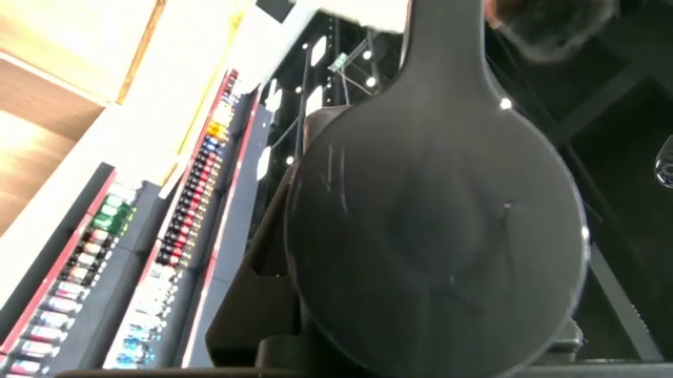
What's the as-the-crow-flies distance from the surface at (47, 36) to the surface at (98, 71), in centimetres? 9.2 centimetres
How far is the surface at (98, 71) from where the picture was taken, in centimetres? 68.3 centimetres
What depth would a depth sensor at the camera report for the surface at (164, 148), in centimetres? 83.3 centimetres
